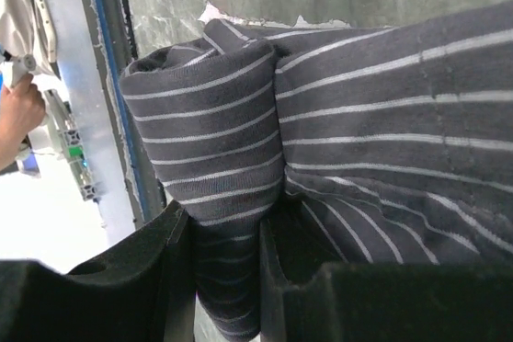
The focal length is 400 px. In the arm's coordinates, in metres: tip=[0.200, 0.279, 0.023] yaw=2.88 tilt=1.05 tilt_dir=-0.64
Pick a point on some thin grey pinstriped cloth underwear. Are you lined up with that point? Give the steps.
Thin grey pinstriped cloth underwear: at (418, 137)
Spot straight below the gripper: (230, 195)
Offset right in the image ≈ 0.069 m
Offset up in the image ≈ 0.059 m
Image right, in the arm's axes = (cos(yaw), sin(yaw)) = (cos(2.88), sin(2.88)) = (-0.966, 0.259)
Image up, in the arm's axes = (-sin(yaw), cos(yaw)) = (-0.259, -0.966)
Move = offset right × image right + offset up × image up = 0.069 × (-0.966, 0.259) + 0.059 × (-0.259, -0.966) = (-0.082, -0.039) m
Goal = tip + move = (0.200, 0.279) + (-0.082, -0.039) = (0.118, 0.240) m
Distance to move = √((-0.082)² + (-0.039)²) = 0.091 m
Lined up (within 0.02 m)? 0.091 ≥ 0.02, so no
